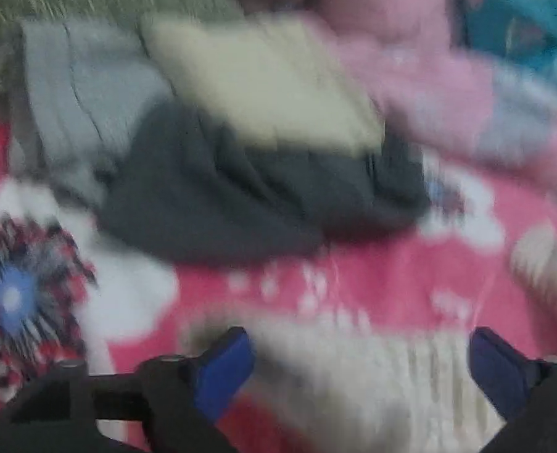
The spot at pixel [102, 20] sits 0.404 m from the camera.
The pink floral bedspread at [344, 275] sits 0.350 m from the camera.
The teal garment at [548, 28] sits 0.723 m from the camera.
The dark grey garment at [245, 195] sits 0.325 m from the camera.
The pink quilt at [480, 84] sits 0.730 m from the camera.
